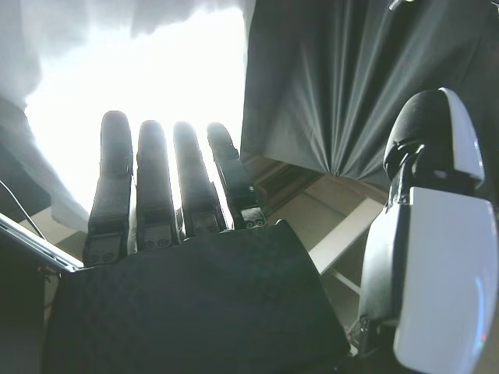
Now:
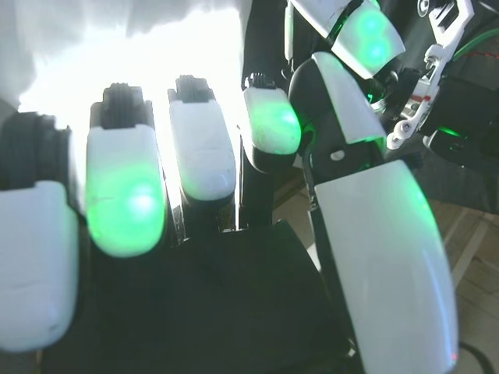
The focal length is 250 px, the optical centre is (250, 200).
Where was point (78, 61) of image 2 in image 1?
[83, 62]
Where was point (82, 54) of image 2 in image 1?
[86, 55]
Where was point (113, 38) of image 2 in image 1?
[117, 39]
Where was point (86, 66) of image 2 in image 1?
[90, 67]
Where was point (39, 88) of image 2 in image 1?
[44, 89]
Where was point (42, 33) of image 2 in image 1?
[47, 34]
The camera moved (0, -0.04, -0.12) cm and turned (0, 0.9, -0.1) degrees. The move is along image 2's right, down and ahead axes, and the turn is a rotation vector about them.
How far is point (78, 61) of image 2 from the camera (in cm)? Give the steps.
Match in image 1: (83, 62)
Lens distortion: too large to triangulate
Estimated depth ≈ 36.9 cm
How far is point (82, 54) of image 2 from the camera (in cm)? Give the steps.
Match in image 1: (86, 55)
Lens distortion: too large to triangulate
Estimated depth ≈ 36.7 cm
